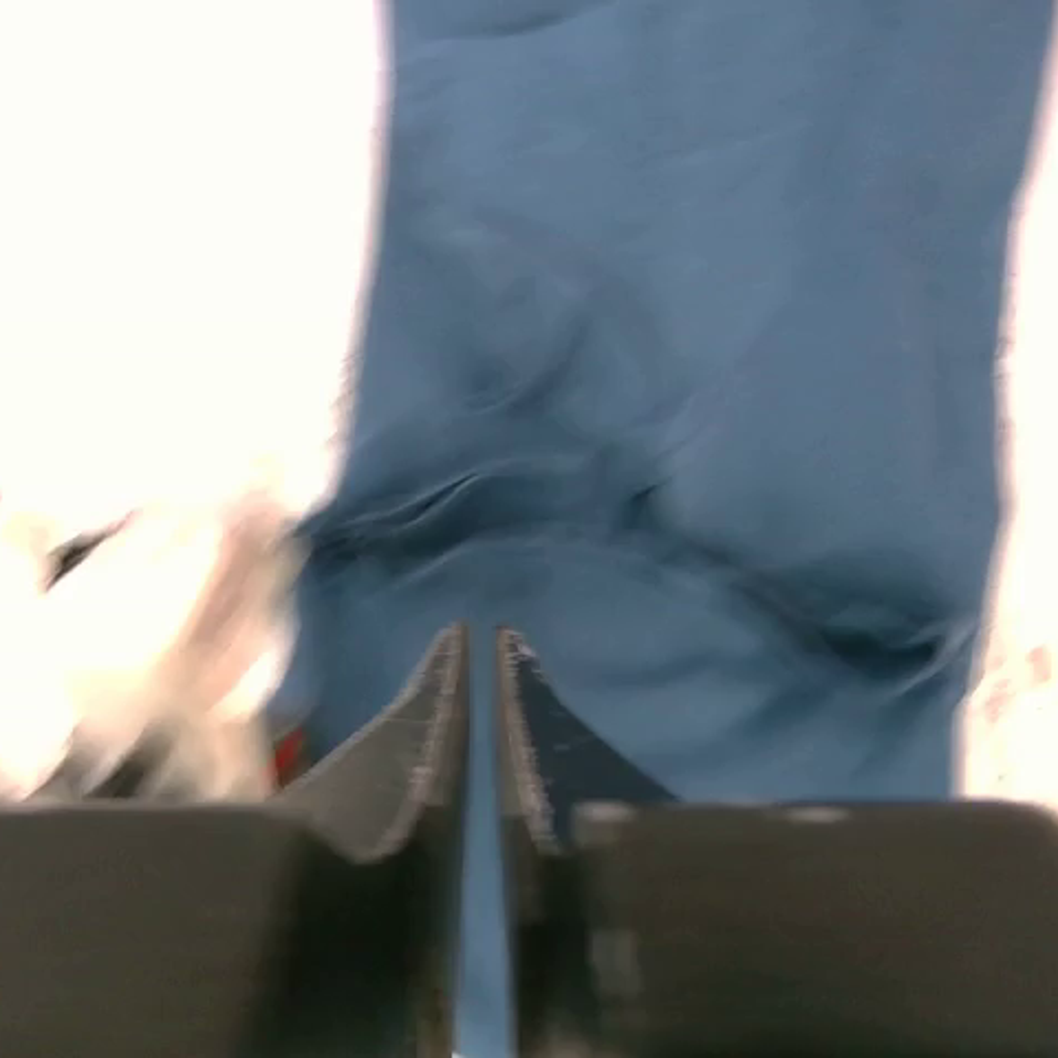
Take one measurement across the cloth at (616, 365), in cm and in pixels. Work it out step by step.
Actual size: about 22.8 cm
Endpoints: (366, 332), (995, 416)
Apparent size = sqrt((995 - 366)^2 + (416 - 332)^2) = 635 px
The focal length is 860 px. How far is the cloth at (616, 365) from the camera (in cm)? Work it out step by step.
Depth = focal length * actual size / apparent size = 860 * 22.8 / 635 = 30.9 cm
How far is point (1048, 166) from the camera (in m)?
0.31
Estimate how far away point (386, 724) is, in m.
0.10
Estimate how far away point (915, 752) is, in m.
0.28
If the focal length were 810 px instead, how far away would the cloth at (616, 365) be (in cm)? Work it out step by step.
Depth = focal length * actual size / apparent size = 810 * 22.8 / 635 = 29.1 cm
